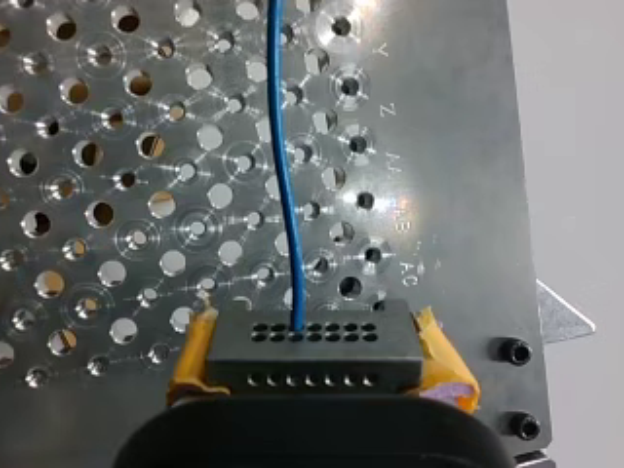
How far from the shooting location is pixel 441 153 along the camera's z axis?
0.214 m

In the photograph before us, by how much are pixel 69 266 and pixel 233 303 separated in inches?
2.18

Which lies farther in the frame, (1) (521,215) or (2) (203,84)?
(1) (521,215)

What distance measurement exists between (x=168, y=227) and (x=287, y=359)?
0.353 ft

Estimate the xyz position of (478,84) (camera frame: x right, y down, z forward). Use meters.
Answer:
(0.060, -0.054, 0.215)

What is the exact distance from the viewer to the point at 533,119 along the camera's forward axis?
0.238 metres

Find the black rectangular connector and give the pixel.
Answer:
(314,353)

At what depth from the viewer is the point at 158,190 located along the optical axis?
0.197 metres

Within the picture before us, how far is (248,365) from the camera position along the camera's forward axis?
10.3 centimetres

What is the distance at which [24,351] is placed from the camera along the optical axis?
19.3cm

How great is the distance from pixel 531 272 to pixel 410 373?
0.452 ft

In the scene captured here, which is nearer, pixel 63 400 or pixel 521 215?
pixel 63 400

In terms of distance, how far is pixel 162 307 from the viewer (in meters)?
0.200

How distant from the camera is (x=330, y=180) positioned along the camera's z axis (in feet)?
0.680

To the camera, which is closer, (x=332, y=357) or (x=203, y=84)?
(x=332, y=357)

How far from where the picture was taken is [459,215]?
0.712ft

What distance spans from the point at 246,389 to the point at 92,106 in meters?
0.126

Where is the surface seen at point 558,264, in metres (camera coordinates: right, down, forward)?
(0.103, 0.013, 0.246)
